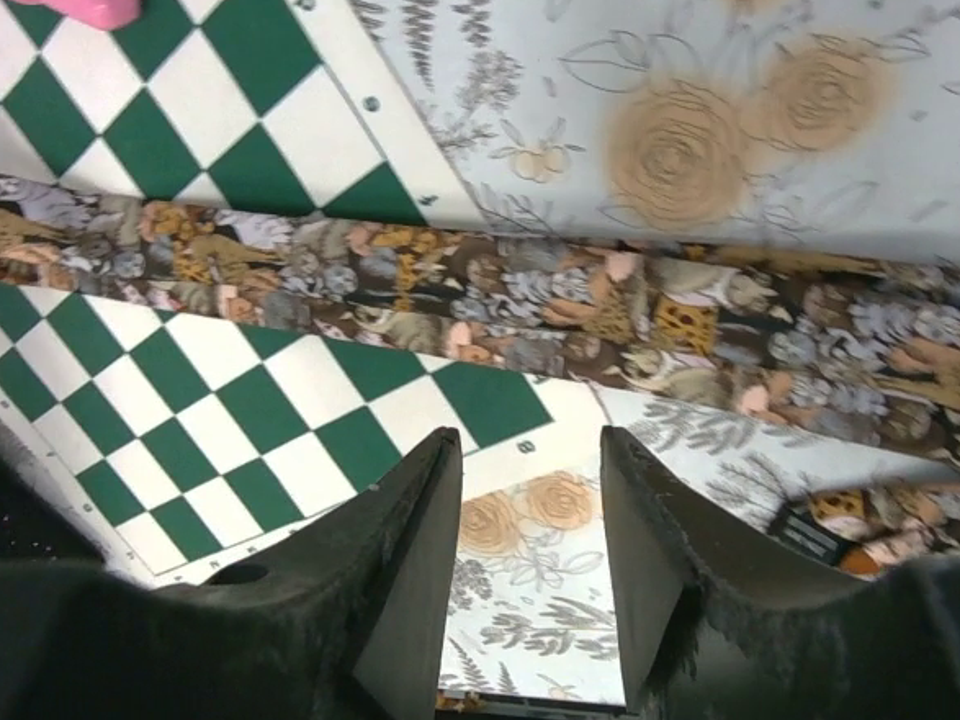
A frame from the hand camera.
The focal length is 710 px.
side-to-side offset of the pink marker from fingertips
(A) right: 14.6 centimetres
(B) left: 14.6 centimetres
(B)

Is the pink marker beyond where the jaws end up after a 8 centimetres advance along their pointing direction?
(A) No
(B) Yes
(B)

